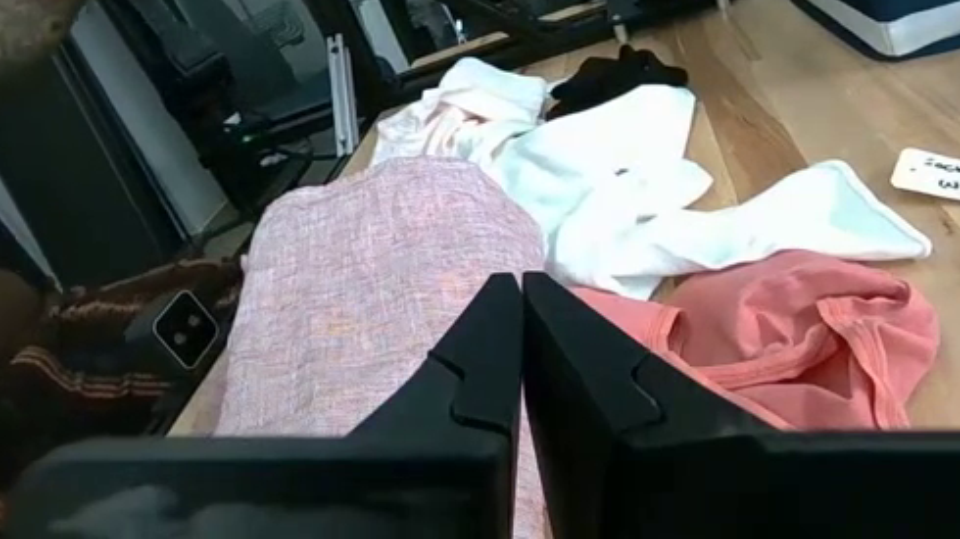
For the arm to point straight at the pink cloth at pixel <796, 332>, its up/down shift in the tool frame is 9.2 centimeters down.
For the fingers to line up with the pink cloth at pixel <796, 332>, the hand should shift 12.6 centimeters to the right.
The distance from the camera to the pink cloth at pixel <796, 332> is 26.2 centimeters.
